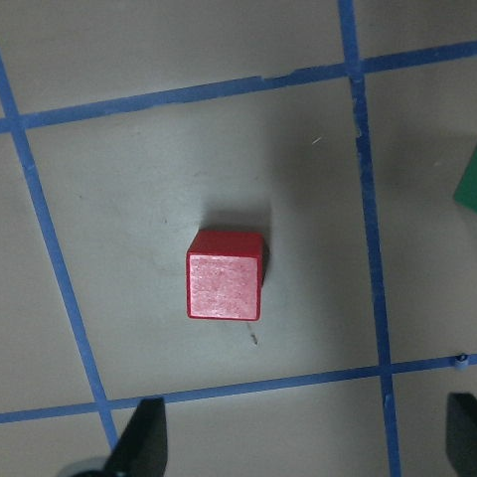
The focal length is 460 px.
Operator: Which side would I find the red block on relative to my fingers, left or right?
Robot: Left.
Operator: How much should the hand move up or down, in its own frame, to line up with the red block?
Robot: 3.0 cm up.
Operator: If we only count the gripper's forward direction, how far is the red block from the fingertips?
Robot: 14.1 cm.
